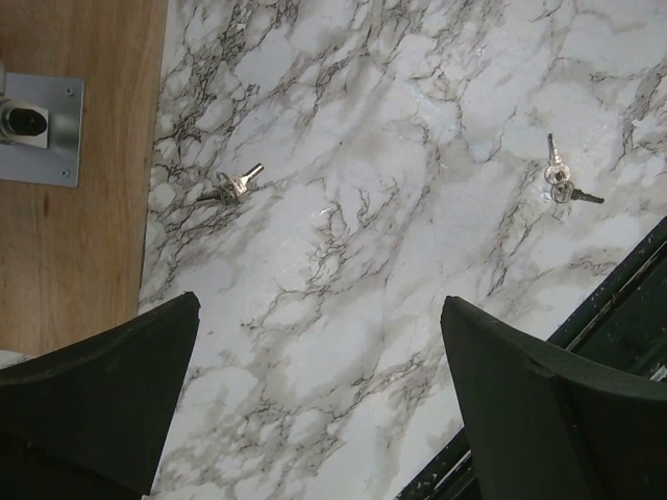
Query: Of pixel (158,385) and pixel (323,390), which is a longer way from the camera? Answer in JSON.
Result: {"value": "pixel (323,390)"}
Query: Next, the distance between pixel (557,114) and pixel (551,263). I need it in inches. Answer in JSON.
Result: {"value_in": 5.1}
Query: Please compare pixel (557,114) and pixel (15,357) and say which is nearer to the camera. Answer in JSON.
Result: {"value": "pixel (557,114)"}
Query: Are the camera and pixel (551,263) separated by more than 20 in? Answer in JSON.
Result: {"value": false}
